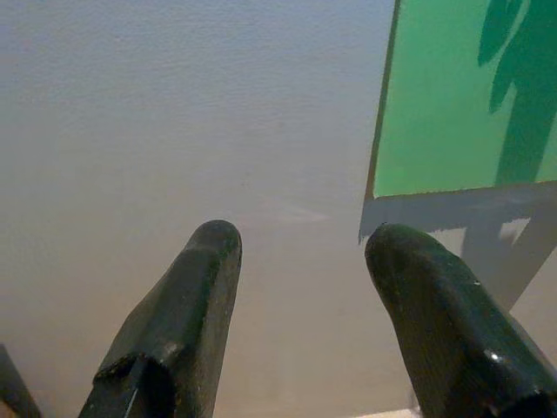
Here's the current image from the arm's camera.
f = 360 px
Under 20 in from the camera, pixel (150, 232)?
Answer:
Yes.
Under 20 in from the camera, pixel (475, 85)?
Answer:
Yes.
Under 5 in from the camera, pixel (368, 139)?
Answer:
No.
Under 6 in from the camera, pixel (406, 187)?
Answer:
No.
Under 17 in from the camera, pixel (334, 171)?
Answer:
Yes.
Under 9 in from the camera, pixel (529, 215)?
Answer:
No.
